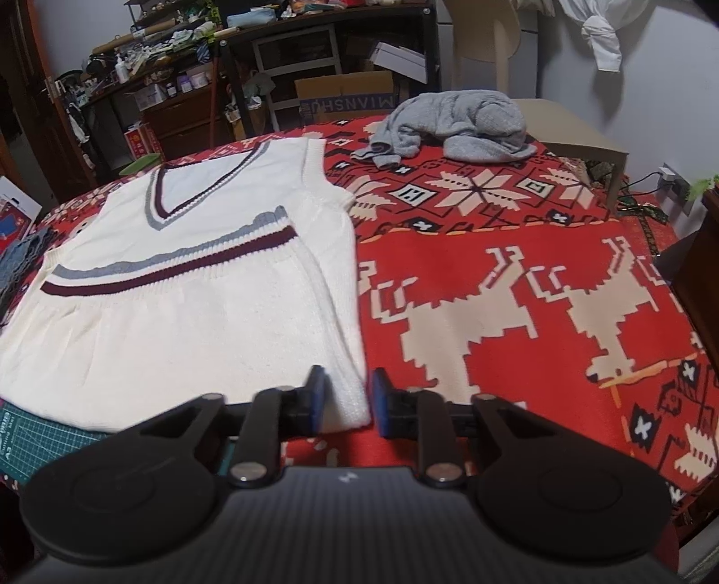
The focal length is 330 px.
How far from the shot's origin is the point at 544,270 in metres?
0.207

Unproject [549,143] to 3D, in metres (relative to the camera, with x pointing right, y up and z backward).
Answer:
(0.376, 0.277, -0.490)

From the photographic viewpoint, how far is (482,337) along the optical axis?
0.592ft

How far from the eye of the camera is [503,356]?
6.67 inches

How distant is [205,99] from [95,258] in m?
1.541

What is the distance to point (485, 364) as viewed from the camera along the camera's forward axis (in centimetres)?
16.9

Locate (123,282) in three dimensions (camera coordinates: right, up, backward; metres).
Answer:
(-0.211, 0.010, -0.264)

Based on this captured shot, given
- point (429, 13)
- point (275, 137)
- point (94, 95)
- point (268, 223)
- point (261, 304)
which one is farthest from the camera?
point (94, 95)

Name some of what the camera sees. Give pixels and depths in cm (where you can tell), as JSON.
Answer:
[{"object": "white cloth", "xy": [603, 36]}, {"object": "crumpled grey garment", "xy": [454, 126], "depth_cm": 33.9}, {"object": "beige chair", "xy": [561, 130], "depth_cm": 52.9}, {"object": "cardboard box", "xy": [346, 96], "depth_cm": 137.6}]

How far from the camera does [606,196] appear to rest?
56.2cm

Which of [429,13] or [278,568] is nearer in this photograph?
[278,568]

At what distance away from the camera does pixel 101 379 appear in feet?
0.617

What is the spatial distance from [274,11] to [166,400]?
1665 millimetres

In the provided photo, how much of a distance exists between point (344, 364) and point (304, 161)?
27.8 centimetres

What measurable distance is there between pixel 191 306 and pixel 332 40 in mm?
1808

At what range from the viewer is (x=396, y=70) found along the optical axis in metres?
1.275

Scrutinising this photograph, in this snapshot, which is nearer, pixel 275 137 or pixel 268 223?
pixel 268 223

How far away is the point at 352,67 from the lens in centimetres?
149.2
